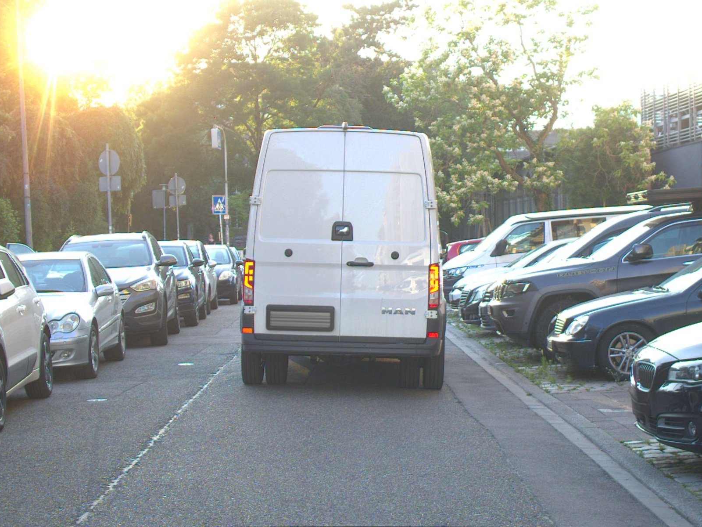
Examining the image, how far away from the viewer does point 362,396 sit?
47.4ft

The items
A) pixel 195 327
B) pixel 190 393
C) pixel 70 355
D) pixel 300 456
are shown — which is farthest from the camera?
pixel 195 327

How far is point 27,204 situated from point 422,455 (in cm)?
3358

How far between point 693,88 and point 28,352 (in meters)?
67.8

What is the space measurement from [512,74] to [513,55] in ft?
2.53

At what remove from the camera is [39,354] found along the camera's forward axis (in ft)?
43.9

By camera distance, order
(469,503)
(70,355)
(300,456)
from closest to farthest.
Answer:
(469,503) < (300,456) < (70,355)

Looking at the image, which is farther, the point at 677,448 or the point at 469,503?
the point at 677,448

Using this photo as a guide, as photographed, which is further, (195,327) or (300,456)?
(195,327)

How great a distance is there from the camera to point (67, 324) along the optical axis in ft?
53.3

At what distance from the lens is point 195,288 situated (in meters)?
26.5

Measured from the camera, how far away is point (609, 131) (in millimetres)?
73053

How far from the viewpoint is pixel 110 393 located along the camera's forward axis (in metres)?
14.9

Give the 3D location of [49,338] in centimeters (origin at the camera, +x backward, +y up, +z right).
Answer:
(-1402, -70, -281)

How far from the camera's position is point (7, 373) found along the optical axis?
11791 millimetres

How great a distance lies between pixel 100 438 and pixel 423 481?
10.3ft

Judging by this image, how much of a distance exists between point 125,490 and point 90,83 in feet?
190

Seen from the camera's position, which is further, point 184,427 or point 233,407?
point 233,407

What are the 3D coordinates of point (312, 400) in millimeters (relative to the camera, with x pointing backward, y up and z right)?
(-13965, -1267, -356)

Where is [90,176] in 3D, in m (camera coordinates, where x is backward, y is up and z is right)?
(-43.79, 2.50, -7.58)

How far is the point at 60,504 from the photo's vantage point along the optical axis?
337 inches

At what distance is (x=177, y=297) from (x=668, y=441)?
13510mm

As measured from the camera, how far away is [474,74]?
59.6 m
